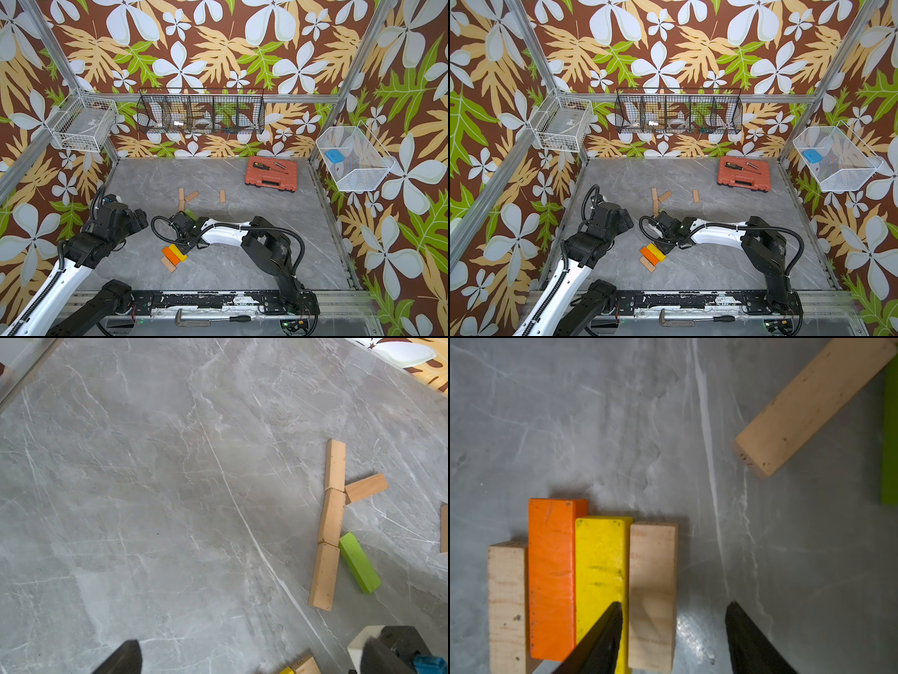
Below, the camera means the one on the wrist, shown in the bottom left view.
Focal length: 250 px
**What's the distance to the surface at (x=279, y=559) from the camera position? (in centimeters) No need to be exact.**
32 cm.

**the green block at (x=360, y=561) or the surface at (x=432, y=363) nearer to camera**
The green block at (x=360, y=561).

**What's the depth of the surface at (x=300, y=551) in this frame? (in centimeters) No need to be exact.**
32 cm.

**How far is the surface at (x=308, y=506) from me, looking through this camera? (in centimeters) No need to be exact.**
34 cm.

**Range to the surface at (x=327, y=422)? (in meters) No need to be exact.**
0.40 m.

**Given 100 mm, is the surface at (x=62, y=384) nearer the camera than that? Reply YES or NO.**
NO.

